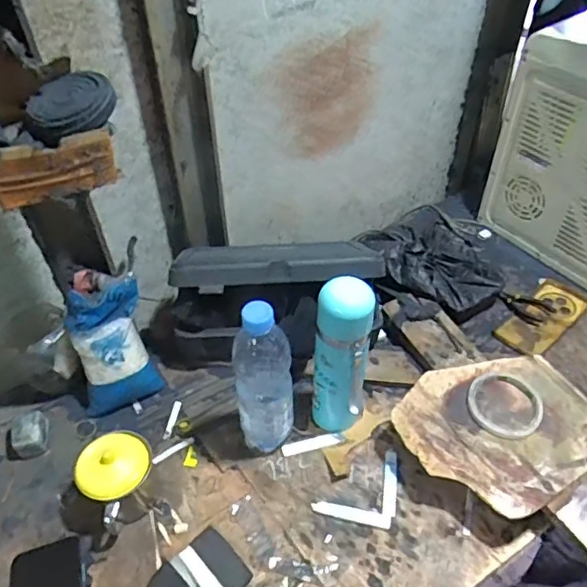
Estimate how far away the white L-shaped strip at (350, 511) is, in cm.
67.6
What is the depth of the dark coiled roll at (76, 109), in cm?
52.4
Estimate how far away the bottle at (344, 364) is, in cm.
68.3
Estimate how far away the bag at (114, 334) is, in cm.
75.8
